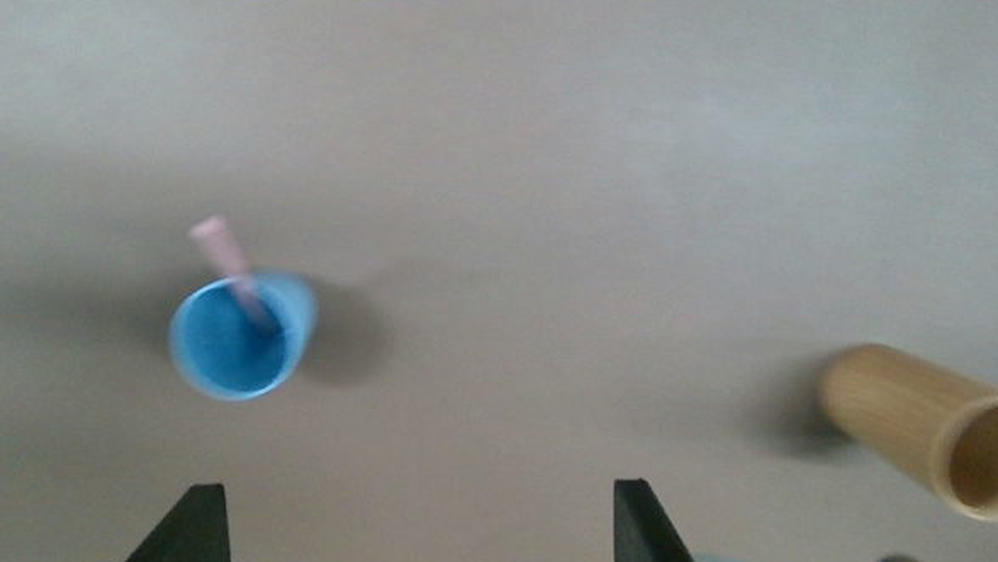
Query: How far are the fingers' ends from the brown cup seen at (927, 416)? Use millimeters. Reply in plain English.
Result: 410 mm from the fingertips.
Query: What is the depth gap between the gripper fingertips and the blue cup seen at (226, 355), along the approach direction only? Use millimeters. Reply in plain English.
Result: 296 mm forward.
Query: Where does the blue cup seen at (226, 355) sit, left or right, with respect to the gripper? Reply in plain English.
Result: Should be left.
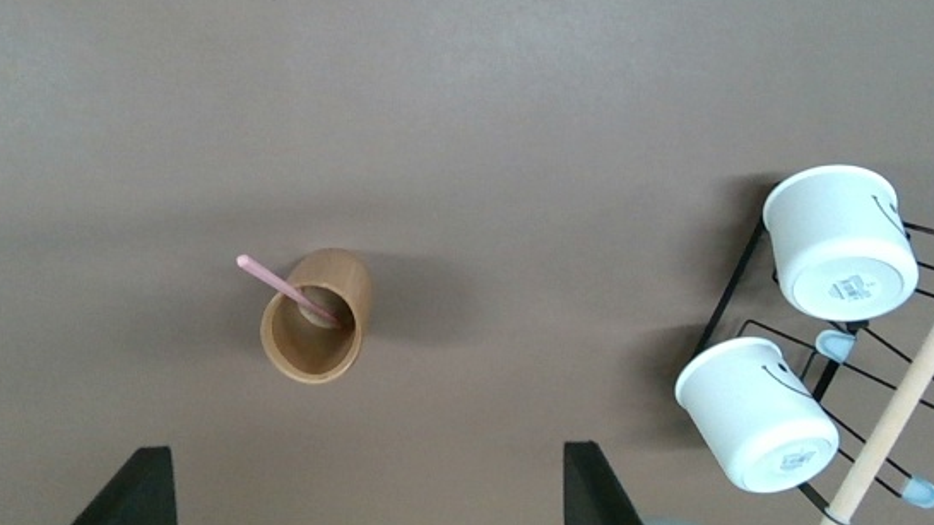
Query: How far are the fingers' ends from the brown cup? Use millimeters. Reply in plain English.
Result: 416 mm from the fingertips.
